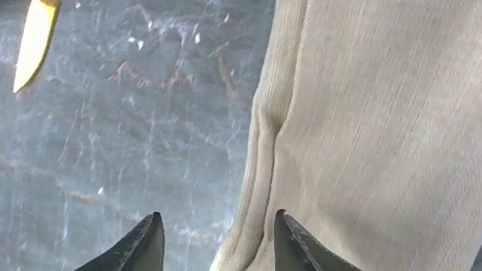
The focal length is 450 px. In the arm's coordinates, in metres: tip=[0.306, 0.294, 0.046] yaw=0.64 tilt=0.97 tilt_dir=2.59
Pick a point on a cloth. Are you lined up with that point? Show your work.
Cloth: at (433, 13)
Where the gripper would land, going straight down: (251, 215)
Offset right in the image ~ 0.064 m
Offset up in the image ~ 0.064 m
Image right, in the arm's axes = (cos(yaw), sin(yaw)) = (cos(0.64), sin(0.64)) = (0.802, 0.597)
Image up, in the arm's axes = (-sin(yaw), cos(yaw)) = (-0.597, 0.802)
Move = offset right * image right + offset up * image up = 0.064 * (0.802, 0.597) + 0.064 * (-0.597, 0.802) = (0.013, 0.090) m
Target = tip + move = (0.306, 0.294) + (0.013, 0.090) = (0.319, 0.384) m
Length of the move = sqrt(0.013**2 + 0.090**2) = 0.091 m
Lined up (within 0.02 m)? 0.091 >= 0.02, so no
